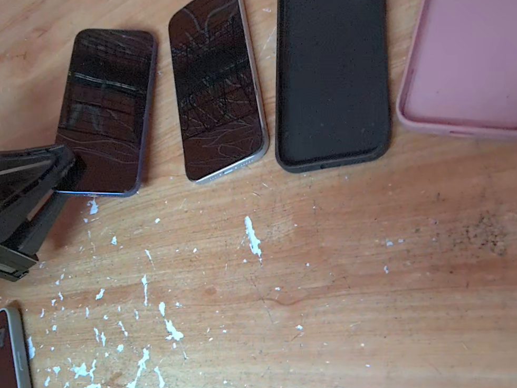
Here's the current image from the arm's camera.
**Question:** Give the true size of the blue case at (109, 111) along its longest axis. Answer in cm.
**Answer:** Roughly 14.7 cm

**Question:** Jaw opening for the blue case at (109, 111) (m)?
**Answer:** Roughly 0.080 m

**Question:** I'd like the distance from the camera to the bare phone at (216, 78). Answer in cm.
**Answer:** Roughly 27.0 cm

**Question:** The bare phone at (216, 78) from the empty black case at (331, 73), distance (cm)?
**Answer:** Roughly 9.2 cm

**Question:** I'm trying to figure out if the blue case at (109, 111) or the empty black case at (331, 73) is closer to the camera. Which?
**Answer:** The empty black case

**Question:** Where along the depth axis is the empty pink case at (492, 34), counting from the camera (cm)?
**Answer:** Roughly 19.0 cm

